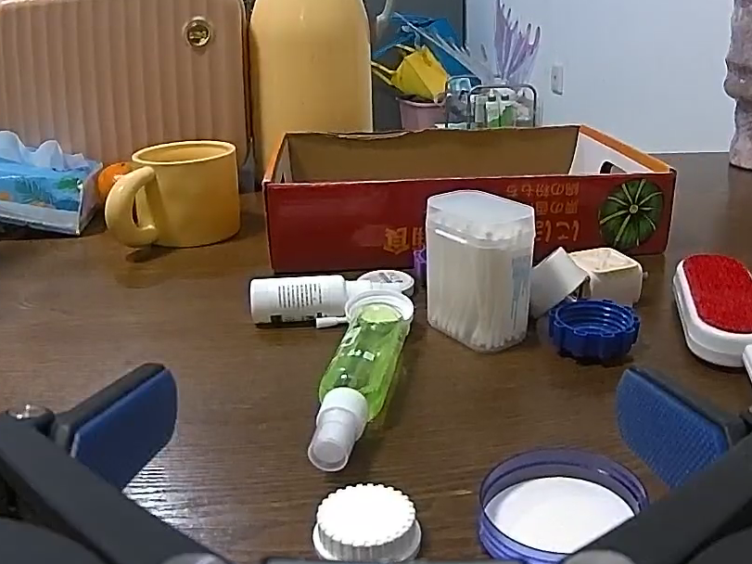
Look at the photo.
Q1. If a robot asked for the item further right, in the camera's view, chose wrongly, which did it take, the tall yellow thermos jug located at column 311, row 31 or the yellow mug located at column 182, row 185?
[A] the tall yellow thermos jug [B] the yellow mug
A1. B

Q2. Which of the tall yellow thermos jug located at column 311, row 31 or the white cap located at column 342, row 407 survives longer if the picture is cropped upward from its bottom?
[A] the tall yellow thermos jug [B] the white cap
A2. A

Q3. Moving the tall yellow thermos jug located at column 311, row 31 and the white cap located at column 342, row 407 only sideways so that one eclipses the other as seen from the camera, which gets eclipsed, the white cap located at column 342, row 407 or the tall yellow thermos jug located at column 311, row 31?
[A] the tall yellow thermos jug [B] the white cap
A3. A

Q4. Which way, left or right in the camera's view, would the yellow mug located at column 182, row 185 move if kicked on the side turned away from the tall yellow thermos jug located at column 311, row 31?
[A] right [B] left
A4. A

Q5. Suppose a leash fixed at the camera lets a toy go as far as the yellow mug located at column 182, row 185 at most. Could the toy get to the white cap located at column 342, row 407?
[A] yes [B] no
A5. A

